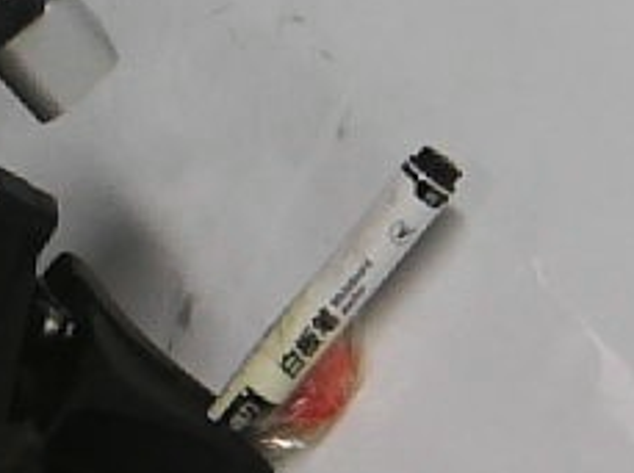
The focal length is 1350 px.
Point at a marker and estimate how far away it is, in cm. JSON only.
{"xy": [419, 189], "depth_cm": 36.5}
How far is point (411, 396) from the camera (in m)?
0.360
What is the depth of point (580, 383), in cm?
33.3
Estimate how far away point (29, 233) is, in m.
0.317
